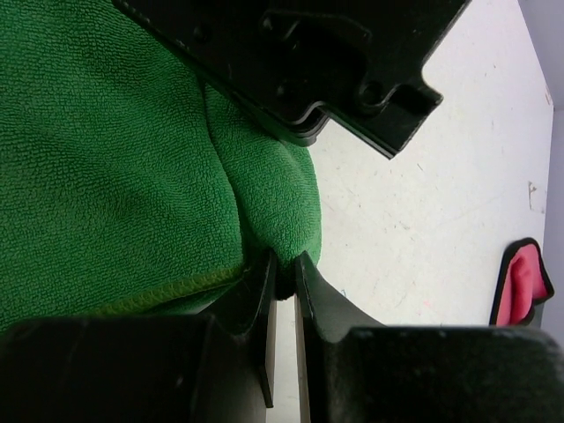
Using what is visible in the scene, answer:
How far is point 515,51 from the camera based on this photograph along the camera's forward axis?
50.9 cm

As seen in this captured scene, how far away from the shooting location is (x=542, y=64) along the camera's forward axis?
625 millimetres

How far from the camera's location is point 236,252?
5.48 inches

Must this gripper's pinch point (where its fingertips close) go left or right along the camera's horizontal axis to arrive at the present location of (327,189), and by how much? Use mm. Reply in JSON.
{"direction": "right", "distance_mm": 25}

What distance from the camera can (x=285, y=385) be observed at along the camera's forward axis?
0.186 meters

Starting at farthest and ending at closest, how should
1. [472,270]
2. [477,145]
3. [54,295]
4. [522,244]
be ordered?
[522,244]
[477,145]
[472,270]
[54,295]

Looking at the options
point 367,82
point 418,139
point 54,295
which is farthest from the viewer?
point 418,139

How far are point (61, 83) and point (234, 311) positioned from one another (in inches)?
4.21

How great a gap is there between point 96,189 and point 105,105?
0.033 metres

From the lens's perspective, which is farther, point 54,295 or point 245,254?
point 245,254

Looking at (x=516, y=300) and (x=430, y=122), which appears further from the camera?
(x=516, y=300)

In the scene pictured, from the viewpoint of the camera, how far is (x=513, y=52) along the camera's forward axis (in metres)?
0.502

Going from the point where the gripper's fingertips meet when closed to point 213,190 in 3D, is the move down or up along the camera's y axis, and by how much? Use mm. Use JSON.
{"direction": "up", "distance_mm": 28}

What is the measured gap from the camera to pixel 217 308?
8.4cm

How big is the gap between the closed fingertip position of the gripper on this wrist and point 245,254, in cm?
1.8

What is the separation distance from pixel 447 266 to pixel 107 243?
29.3cm

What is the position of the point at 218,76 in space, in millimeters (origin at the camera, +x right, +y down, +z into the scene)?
(-13, -26, 64)

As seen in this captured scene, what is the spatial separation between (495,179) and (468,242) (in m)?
0.120

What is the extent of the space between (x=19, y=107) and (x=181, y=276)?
0.079m

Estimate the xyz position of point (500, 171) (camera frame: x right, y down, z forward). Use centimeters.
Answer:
(27.0, -5.8, 43.7)

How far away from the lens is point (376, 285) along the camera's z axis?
0.245 m

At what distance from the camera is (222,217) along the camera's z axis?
13.8 cm

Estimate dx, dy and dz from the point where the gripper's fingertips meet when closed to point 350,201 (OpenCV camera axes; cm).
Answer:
(4.2, -2.8, 8.1)

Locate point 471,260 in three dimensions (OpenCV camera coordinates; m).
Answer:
(0.192, 0.046, 0.362)

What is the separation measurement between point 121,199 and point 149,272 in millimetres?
29

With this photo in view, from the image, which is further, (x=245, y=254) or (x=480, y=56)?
(x=480, y=56)

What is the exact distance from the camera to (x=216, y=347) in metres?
0.043
